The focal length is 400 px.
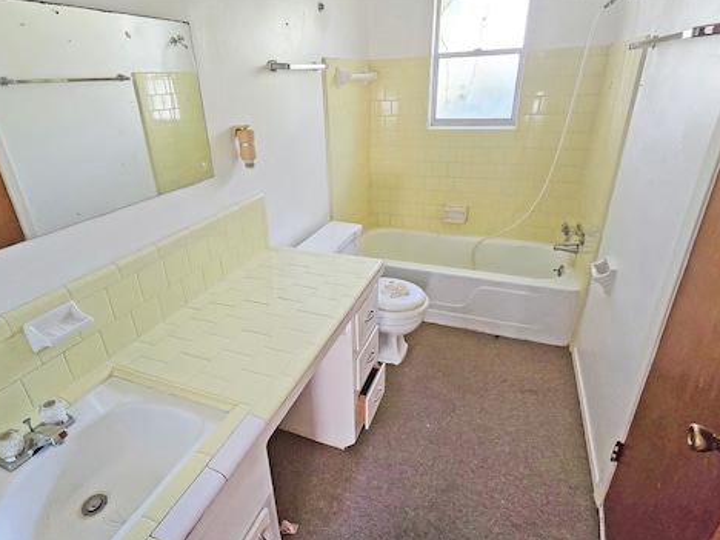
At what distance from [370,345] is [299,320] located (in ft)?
1.95

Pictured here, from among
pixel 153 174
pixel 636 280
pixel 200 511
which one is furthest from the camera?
pixel 636 280

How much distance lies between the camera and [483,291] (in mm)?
2577

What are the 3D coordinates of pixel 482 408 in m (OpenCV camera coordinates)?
(0.60, 0.69, 2.08)

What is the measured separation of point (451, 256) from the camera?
130 inches

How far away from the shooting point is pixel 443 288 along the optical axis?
267cm

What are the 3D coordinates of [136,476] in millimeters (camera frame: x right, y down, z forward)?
(-536, 491, 923)

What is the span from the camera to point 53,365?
95 cm

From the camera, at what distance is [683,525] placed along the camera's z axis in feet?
2.93

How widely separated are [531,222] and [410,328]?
1.42 metres

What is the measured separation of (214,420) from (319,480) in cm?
93

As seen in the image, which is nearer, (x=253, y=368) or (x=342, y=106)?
(x=253, y=368)

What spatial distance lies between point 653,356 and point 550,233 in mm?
1969

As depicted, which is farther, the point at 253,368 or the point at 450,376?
the point at 450,376

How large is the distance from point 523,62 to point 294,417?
2602 mm

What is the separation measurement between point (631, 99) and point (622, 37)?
0.68 meters

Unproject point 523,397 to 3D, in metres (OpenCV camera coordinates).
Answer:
(0.83, 0.66, 2.16)

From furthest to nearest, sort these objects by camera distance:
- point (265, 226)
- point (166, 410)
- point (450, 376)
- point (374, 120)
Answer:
point (374, 120) → point (450, 376) → point (265, 226) → point (166, 410)

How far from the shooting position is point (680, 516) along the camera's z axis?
0.91m

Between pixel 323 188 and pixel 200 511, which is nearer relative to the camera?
pixel 200 511

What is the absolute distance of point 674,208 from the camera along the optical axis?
4.12 feet

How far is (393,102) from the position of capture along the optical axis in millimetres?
3031

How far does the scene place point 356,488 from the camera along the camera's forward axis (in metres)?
1.66
